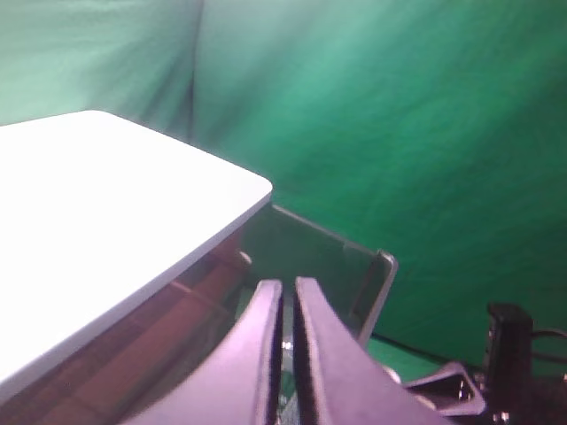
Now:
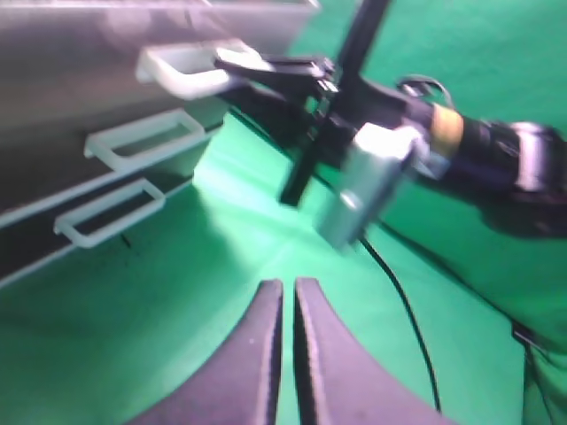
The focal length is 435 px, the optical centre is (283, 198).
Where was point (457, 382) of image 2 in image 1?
out of view
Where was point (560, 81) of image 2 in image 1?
[530, 191]
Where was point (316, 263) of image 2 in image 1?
out of view
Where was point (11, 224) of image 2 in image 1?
out of view
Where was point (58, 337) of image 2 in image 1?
out of view
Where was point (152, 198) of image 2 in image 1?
out of view
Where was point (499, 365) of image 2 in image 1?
out of view
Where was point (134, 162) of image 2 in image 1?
out of view
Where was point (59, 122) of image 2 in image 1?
out of view
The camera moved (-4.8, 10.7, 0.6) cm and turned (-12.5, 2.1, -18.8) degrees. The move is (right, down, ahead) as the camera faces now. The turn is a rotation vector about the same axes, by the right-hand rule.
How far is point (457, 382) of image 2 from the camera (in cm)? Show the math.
Match in image 1: out of view, so can't triangulate
Depth ≈ 56.3 cm
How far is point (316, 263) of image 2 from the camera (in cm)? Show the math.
Match in image 1: out of view, so can't triangulate
Depth ≈ 58.1 cm
